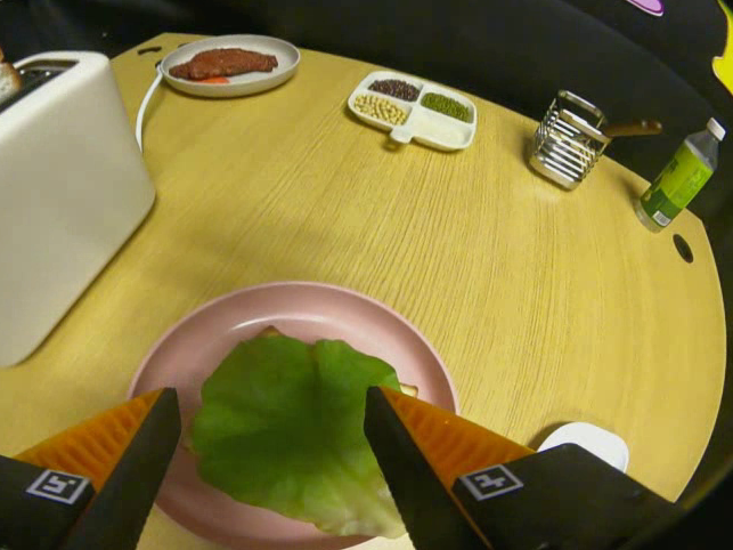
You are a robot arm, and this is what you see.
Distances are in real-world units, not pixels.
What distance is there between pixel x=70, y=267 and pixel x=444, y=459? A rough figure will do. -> I'd say 25cm.
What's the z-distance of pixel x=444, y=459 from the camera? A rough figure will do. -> 10cm, roughly.
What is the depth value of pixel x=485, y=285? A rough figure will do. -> Estimated at 31cm.
